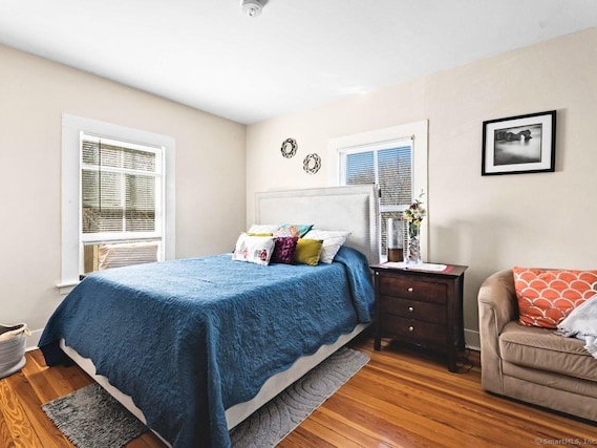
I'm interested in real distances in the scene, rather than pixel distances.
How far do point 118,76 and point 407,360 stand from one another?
3764mm

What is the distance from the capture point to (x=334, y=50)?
2574 mm

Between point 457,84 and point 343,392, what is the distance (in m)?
2.80

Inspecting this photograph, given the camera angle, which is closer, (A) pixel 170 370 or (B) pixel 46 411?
(A) pixel 170 370

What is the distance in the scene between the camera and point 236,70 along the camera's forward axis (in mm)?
2898

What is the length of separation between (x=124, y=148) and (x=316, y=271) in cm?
250

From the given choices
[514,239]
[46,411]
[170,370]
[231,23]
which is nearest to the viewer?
[170,370]

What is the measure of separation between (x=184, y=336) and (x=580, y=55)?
335 cm

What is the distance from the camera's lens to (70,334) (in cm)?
214

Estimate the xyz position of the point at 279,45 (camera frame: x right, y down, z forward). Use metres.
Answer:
(-0.16, -1.45, 2.48)

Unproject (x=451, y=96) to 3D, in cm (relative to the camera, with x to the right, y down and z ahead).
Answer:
(143, -119, 290)

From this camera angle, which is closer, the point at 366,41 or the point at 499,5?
the point at 499,5

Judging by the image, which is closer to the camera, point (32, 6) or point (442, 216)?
point (32, 6)

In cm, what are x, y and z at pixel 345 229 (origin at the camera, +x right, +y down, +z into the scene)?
(50, 6, 329)

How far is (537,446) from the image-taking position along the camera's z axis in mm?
1589

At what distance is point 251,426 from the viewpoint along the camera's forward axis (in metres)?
1.71

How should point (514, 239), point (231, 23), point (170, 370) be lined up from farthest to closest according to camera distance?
point (514, 239), point (231, 23), point (170, 370)

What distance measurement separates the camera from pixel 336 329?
2405mm

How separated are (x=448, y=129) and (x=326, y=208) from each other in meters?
1.41

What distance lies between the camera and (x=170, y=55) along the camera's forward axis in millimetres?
2591

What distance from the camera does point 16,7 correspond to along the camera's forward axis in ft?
6.53

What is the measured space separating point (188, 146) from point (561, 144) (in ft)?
12.2

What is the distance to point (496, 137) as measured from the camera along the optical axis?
2.68m
